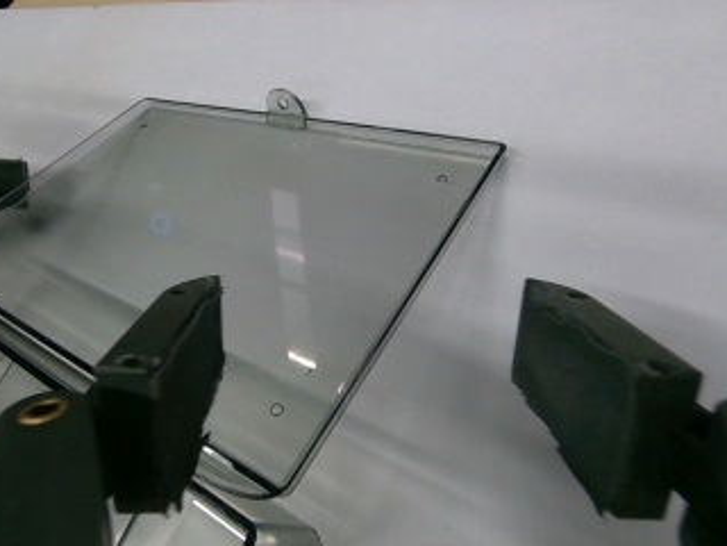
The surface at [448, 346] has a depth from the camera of 14.0 centimetres.
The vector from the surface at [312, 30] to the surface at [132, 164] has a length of 10.5 centimetres.
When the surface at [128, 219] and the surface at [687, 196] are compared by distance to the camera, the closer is the surface at [687, 196].
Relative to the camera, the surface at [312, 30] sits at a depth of 22.6 centimetres.
